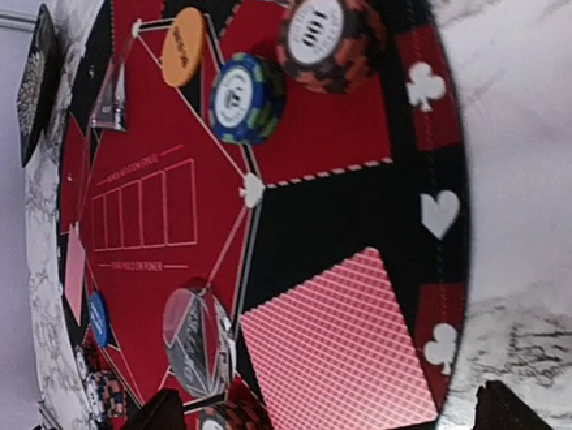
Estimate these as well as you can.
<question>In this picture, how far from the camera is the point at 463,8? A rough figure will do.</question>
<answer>About 13 cm.</answer>
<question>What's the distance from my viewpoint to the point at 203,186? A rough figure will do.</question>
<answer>About 23 cm.</answer>
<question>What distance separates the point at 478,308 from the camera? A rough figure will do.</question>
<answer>About 12 cm.</answer>
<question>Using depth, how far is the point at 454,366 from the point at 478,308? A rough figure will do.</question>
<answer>About 2 cm.</answer>
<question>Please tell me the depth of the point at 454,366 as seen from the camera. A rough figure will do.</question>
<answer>About 13 cm.</answer>
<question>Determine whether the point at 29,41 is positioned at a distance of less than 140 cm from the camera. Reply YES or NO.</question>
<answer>YES.</answer>
